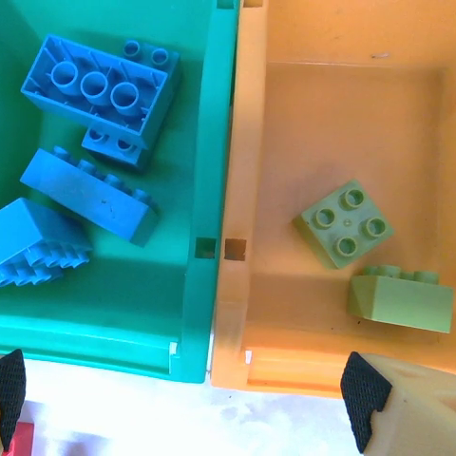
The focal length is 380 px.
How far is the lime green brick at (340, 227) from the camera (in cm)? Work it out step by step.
Real size: about 3.4 cm
Opposite edges: (311, 247), (375, 205)
Size in pixels = sqrt((375 - 311)^2 + (247 - 205)^2) = 77 px
Depth = focal length * real size / size in pixels = 380 * 3.4 / 77 = 16.8 cm
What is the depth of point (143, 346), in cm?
15.5
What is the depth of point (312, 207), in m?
0.175
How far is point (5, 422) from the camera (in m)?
0.087
